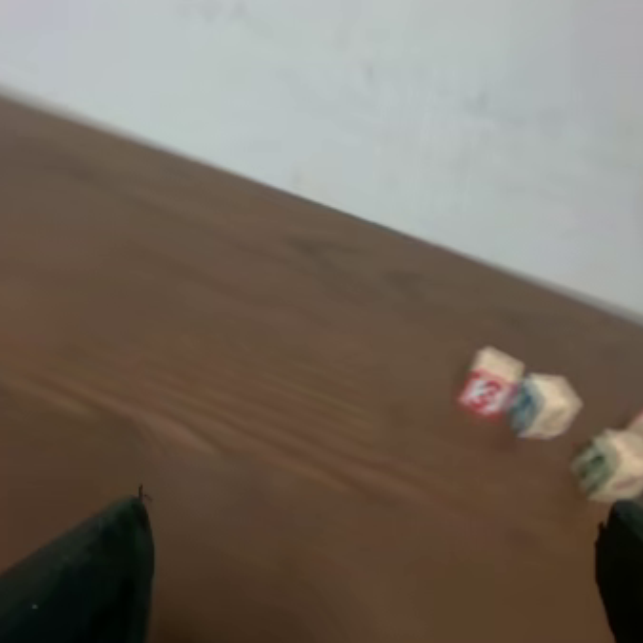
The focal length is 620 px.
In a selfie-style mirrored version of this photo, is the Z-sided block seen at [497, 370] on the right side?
No
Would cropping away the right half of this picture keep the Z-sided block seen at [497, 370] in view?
No
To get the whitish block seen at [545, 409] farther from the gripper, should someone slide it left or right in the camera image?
Right
